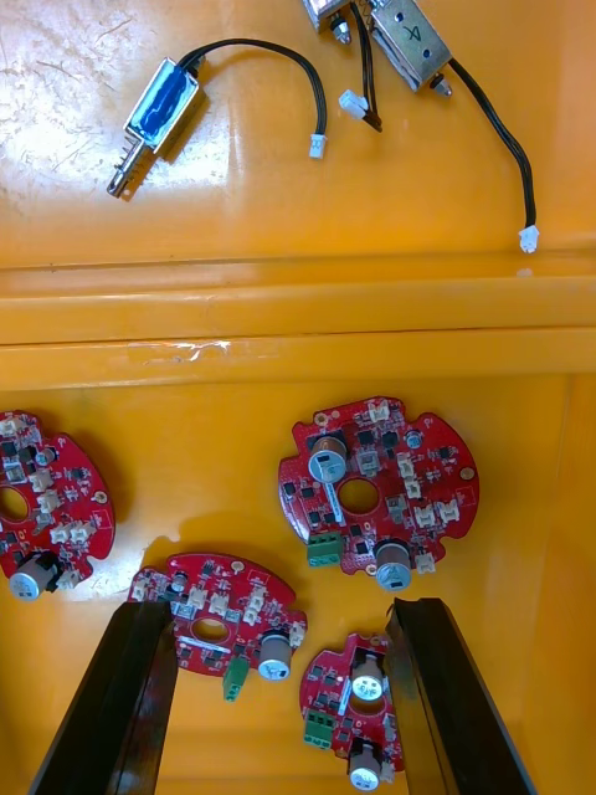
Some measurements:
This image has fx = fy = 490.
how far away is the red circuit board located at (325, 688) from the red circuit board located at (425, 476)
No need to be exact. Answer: Approximately 143 mm.
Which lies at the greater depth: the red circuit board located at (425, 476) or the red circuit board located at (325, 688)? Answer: The red circuit board located at (325, 688).
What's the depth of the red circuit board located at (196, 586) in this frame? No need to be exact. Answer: Approximately 238 mm.
